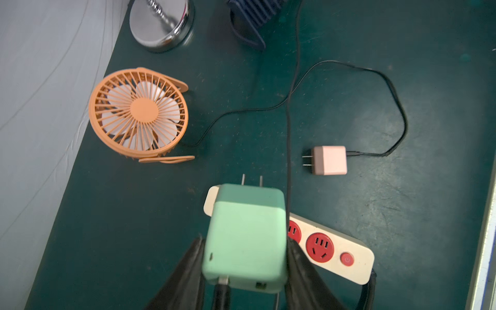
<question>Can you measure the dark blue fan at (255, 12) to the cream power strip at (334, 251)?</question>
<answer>Straight line: 0.367 meters.</answer>
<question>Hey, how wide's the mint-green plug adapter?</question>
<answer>Close to 0.038 meters.</answer>
